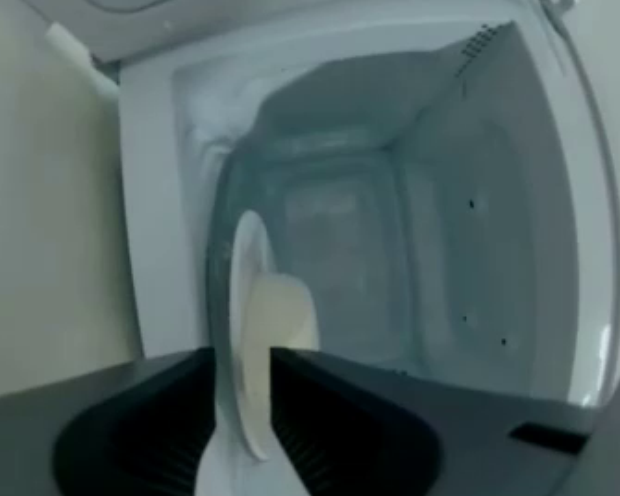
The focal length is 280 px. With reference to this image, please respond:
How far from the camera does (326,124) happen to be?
0.262 metres

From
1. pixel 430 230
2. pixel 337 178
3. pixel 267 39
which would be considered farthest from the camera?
pixel 337 178

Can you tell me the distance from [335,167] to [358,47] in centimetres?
23.1

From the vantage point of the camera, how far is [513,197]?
155 millimetres

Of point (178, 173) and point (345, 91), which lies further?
point (345, 91)

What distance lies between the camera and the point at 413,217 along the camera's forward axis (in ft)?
1.049

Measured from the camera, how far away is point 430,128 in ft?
0.761

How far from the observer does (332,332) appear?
353 mm

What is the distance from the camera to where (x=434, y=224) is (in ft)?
0.922

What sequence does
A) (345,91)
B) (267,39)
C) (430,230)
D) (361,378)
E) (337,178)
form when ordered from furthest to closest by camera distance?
(337,178) → (430,230) → (345,91) → (267,39) → (361,378)

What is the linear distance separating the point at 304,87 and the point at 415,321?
0.972ft

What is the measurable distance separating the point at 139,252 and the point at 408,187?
0.292m

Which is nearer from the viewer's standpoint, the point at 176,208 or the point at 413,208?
the point at 176,208

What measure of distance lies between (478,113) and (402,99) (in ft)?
0.221

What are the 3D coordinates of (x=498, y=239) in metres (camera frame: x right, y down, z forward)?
(0.132, -0.003, 0.184)

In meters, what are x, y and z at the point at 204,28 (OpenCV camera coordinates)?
(-0.039, -0.087, 0.085)

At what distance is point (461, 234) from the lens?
0.234 meters

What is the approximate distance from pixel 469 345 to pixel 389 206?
18.2 cm

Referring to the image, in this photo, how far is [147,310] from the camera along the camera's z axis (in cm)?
10.3

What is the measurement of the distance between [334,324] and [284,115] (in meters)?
0.252

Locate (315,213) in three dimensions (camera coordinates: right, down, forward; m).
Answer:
(0.008, -0.042, 0.348)

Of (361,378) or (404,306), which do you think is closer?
(361,378)

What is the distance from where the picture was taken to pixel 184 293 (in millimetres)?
103
